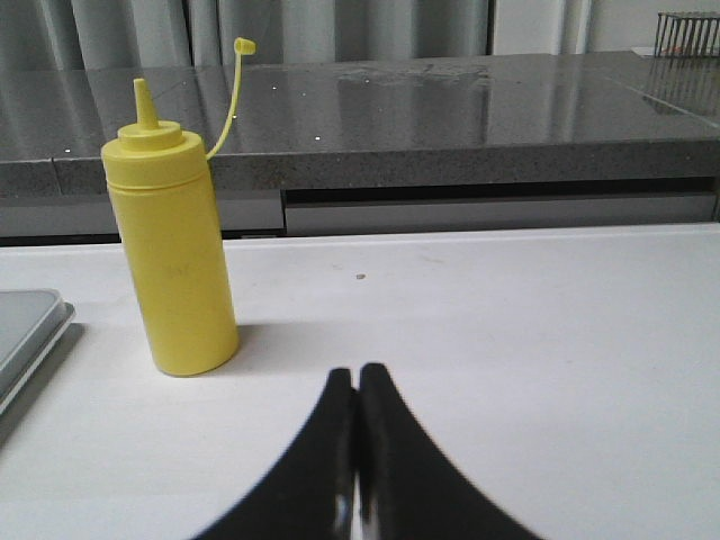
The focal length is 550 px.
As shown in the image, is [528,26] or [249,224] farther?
[528,26]

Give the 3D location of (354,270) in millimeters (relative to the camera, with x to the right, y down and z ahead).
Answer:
(-2, 13, 535)

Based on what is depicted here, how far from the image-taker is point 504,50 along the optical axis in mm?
1103

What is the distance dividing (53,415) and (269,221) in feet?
0.980

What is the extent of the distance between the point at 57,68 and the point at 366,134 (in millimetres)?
833

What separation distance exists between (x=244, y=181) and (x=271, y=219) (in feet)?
0.188

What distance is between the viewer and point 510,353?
0.412m

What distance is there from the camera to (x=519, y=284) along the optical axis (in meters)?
0.501

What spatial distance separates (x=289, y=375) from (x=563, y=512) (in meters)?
0.195

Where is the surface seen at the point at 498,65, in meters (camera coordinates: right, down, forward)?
(0.248, -0.333, 0.970)

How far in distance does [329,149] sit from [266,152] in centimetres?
6.4

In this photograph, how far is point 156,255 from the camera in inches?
13.78

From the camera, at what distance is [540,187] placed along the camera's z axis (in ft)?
1.973

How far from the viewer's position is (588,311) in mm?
459

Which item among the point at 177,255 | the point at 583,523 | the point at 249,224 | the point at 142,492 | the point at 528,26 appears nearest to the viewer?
the point at 583,523

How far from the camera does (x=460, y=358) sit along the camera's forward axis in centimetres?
41.1

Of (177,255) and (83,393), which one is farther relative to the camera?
(83,393)

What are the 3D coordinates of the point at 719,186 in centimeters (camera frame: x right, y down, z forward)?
(37.9, -7.4, 58.4)

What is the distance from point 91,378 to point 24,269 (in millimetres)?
229

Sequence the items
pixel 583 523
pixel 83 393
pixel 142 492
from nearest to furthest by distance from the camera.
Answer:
pixel 583 523
pixel 142 492
pixel 83 393

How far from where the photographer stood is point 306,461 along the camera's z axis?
7.8 cm

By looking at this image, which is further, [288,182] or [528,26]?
[528,26]

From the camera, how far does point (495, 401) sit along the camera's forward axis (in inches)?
14.52
